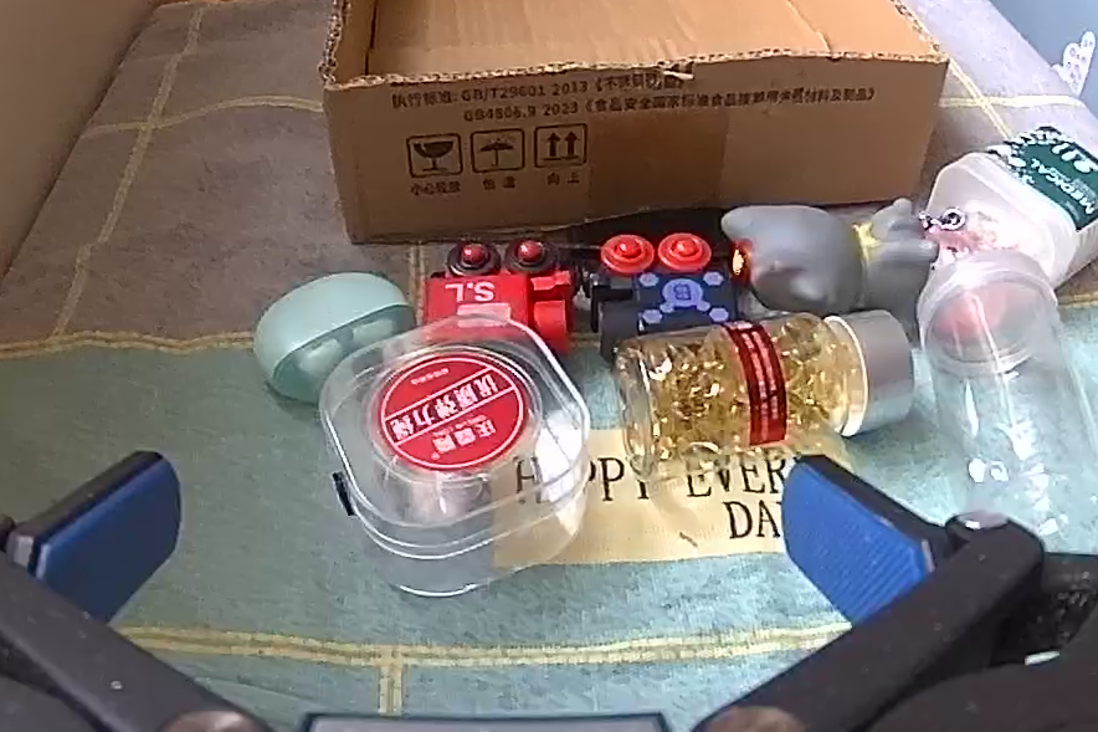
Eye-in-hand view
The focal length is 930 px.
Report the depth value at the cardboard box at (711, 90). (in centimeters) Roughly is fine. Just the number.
34
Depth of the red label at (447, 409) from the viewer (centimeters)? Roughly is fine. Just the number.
27
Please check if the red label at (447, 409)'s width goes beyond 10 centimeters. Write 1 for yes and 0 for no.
0
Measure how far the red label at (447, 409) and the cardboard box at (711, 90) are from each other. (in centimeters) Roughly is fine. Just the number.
16
